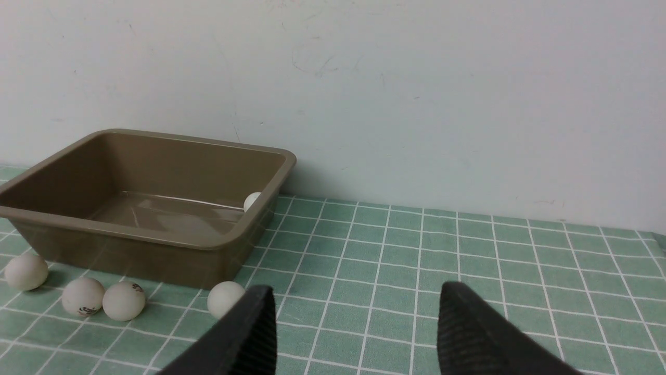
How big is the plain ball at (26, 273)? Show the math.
Physical span ≈ 3.9 cm
Opposite edges: (18, 256), (34, 288)
Span in pixels = √((34 - 18)² + (288 - 256)²) = 36 px
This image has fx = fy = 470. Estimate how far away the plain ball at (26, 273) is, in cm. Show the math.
Distance = focal length · physical span / span in pixels = 470 · 3.9 / 36 = 50.9 cm
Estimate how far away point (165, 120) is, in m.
0.693
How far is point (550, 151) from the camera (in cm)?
61.4
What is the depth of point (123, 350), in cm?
46.1
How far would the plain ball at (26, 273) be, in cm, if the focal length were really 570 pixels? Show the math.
Distance = focal length · physical span / span in pixels = 570 · 3.9 / 36 = 61.8 cm
